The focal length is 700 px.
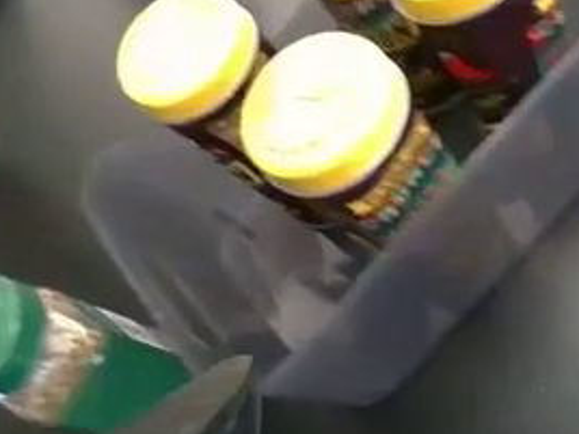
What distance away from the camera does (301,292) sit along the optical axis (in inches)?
12.50

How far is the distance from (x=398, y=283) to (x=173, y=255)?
12.2 centimetres

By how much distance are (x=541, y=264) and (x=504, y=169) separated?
0.224 ft

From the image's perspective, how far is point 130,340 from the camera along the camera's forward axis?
0.284 m

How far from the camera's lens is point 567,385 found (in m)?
0.237

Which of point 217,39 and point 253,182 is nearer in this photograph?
point 217,39

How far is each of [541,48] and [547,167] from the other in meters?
0.040

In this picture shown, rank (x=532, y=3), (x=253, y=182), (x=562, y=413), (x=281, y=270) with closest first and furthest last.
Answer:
(x=532, y=3), (x=562, y=413), (x=253, y=182), (x=281, y=270)

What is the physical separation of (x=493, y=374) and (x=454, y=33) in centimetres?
12.6

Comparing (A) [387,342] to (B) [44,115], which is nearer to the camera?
(A) [387,342]

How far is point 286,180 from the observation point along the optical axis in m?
0.199

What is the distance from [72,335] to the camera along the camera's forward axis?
261 millimetres

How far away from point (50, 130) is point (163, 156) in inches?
7.90

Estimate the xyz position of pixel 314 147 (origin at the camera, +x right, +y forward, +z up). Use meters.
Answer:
(0.007, 0.193, 0.019)

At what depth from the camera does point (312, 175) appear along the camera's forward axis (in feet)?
0.636

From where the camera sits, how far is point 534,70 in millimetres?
220

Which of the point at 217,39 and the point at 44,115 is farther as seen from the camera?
the point at 44,115

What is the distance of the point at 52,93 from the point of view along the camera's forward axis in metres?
0.497

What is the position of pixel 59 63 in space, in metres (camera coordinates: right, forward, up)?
(-0.157, 0.509, 0.105)

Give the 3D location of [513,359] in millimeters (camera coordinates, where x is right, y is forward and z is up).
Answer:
(84, 251, -53)

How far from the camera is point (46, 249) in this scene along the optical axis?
43.2cm

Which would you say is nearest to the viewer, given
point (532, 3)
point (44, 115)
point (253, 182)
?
point (532, 3)

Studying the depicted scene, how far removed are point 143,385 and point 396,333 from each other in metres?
0.108
